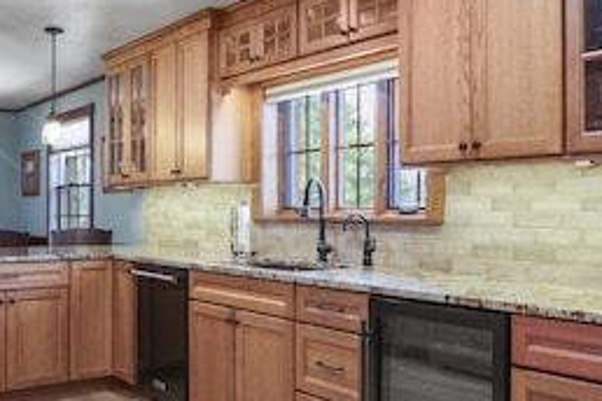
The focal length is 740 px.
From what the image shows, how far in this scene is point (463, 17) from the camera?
2838 mm

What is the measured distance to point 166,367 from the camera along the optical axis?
13.2 ft

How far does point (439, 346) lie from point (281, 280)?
92cm

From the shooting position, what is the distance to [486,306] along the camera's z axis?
2292 millimetres

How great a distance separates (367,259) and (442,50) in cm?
117

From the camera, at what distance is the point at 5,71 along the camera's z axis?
6359 millimetres

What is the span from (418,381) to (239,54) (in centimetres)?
241

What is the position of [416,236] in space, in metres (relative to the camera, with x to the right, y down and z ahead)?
(0.55, 0.17, 3.46)

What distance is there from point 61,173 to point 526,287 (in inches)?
236

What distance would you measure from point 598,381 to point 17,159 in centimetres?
783

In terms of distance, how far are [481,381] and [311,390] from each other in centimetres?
92

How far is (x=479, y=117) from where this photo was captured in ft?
9.10

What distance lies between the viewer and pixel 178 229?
214 inches

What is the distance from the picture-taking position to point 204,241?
16.7 feet

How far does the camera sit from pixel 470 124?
2804 millimetres

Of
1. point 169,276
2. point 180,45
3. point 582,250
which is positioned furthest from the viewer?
point 180,45

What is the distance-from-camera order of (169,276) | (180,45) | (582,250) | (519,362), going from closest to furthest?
1. (519,362)
2. (582,250)
3. (169,276)
4. (180,45)

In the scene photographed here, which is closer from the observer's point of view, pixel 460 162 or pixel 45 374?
pixel 460 162

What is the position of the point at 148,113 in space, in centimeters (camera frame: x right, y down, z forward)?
(-104, -60, 506)

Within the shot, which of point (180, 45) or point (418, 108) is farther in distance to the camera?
point (180, 45)

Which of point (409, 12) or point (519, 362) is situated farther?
point (409, 12)

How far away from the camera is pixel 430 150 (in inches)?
117

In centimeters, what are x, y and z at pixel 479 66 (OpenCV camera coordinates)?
(68, -51, 278)
